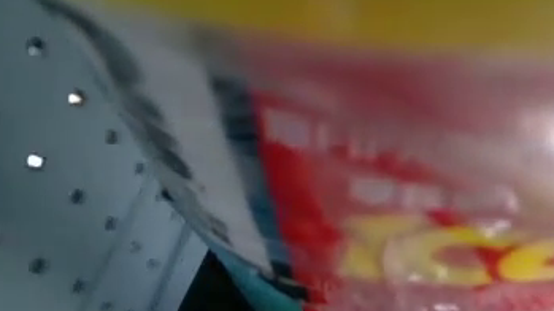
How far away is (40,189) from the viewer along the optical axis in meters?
0.165

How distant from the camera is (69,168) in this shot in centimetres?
17.5

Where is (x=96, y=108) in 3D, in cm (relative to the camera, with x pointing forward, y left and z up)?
(18.1, 6.0, 1.6)

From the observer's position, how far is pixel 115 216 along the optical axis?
0.204m

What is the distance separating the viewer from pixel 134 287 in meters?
0.227

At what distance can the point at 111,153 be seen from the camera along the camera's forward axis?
7.62 inches

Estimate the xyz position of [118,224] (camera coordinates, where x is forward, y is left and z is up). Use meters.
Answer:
(0.208, 0.061, -0.027)

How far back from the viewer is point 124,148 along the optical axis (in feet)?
0.656

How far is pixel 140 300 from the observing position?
0.235 meters

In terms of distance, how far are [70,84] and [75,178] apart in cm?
3.2

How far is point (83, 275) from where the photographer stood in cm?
19.4

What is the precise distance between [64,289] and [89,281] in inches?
0.51

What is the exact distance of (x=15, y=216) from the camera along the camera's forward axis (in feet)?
0.518

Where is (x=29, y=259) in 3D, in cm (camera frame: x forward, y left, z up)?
(16.7, 7.5, -3.2)
